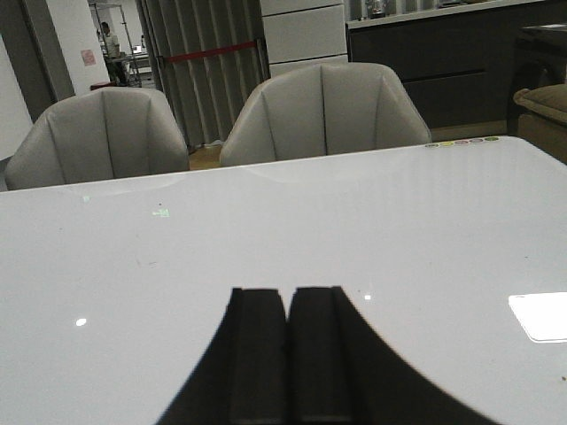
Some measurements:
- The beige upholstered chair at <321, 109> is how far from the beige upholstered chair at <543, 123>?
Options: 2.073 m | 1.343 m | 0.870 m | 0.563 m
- 0.870 m
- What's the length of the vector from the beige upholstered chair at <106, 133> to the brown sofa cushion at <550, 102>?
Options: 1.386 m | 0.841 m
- 1.386 m
